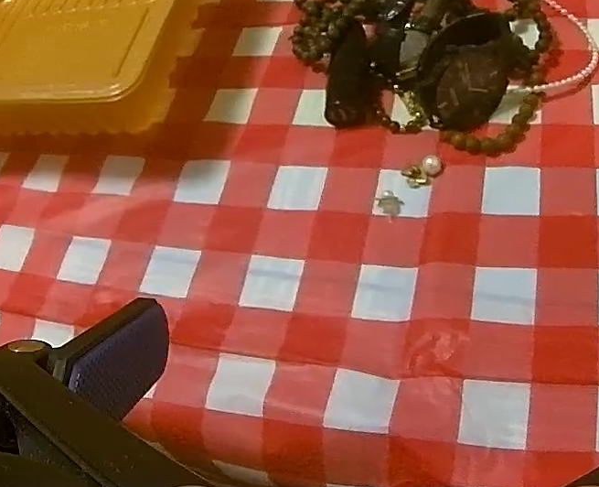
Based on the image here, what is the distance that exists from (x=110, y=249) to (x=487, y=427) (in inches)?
8.44

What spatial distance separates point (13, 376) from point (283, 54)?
1.153ft

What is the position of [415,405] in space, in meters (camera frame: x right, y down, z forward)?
(0.046, 0.067, 0.273)

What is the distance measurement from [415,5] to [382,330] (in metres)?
0.192

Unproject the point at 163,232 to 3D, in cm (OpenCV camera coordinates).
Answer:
(-7.2, -0.4, 36.0)

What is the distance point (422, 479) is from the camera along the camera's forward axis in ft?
0.845

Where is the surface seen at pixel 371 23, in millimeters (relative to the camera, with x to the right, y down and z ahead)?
(43, -135, 405)

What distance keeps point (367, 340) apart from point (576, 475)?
10.7 centimetres

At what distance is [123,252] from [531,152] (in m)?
0.218

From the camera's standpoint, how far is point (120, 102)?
364 mm

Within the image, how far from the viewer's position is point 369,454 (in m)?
0.269

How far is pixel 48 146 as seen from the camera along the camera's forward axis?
419 millimetres

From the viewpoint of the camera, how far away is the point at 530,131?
33.0cm

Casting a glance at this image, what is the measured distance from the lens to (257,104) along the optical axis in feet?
1.289

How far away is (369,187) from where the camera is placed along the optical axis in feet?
1.122

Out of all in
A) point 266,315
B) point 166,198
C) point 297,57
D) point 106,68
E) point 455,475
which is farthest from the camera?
point 106,68

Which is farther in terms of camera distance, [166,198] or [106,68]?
[106,68]

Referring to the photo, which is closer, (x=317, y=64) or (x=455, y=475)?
(x=455, y=475)

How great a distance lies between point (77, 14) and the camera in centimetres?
49.0

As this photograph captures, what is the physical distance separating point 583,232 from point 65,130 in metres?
0.301

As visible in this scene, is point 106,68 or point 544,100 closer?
point 544,100

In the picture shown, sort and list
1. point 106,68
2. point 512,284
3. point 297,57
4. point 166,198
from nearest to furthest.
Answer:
point 512,284
point 166,198
point 297,57
point 106,68

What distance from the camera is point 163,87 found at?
0.398m
